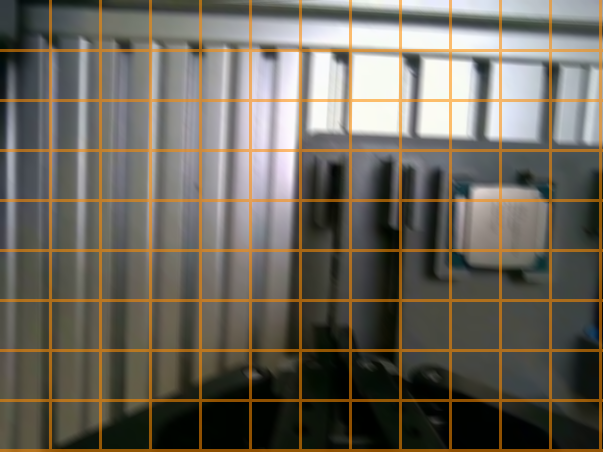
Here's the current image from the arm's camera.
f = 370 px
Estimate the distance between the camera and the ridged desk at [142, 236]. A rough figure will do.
Estimated at 0.21 m.
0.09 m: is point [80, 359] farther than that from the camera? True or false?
true
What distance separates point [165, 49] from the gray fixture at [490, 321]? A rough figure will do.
Roughly 0.24 m in a straight line.
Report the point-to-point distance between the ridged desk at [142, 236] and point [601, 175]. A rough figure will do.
Just about 0.25 m.
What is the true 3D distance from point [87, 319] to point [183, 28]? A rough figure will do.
About 0.17 m, straight-line.
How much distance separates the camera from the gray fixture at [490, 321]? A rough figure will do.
Depth: 0.21 m.
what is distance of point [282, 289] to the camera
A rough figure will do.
It's roughly 0.21 m from the lens.
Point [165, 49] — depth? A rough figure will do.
0.20 m or so.
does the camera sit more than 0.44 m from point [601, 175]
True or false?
false
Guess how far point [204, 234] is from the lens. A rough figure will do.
0.21 m from the camera.
